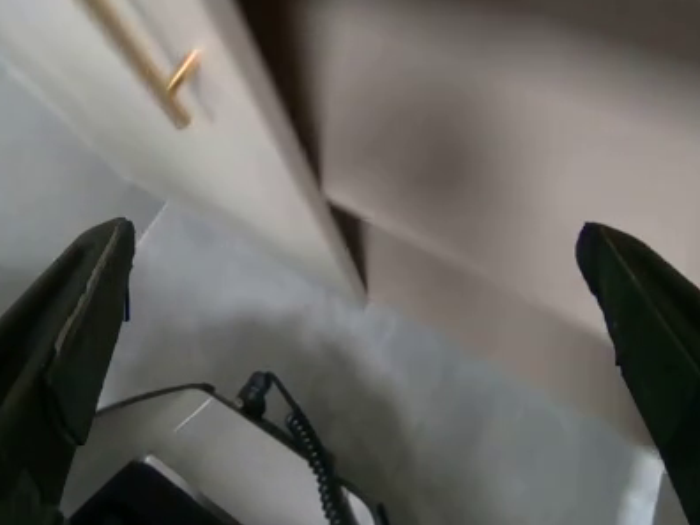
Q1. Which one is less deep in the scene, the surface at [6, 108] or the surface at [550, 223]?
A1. surface at [550, 223]

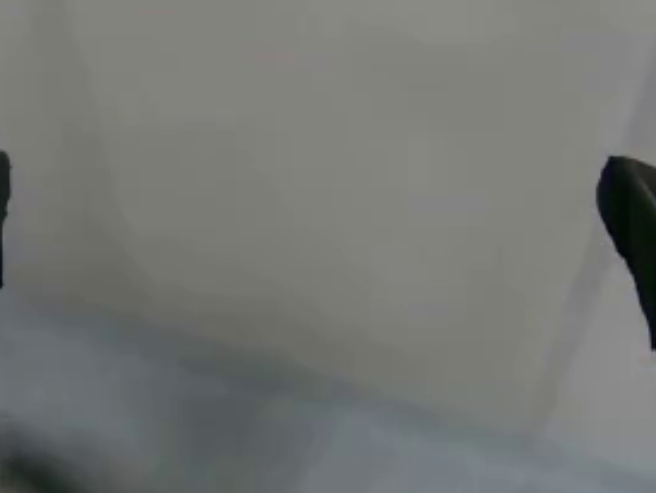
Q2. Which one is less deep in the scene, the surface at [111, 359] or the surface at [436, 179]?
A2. surface at [436, 179]

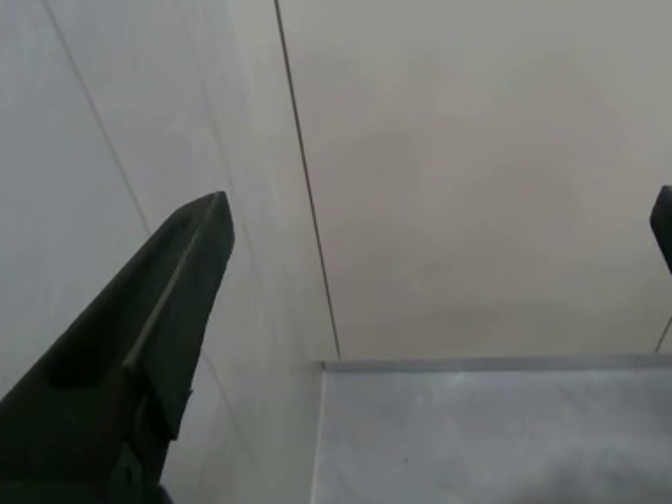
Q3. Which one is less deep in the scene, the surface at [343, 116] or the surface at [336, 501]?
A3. surface at [343, 116]

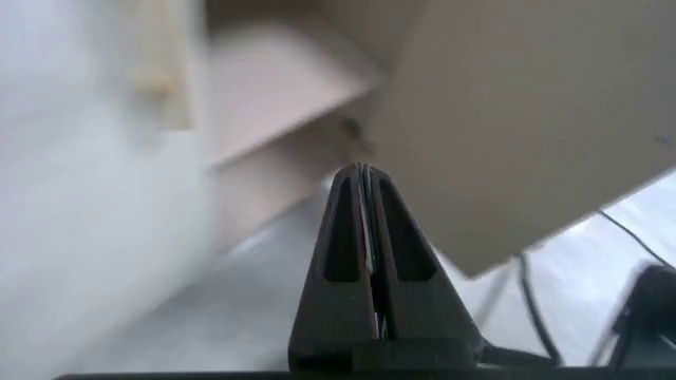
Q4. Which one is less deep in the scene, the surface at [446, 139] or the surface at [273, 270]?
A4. surface at [446, 139]

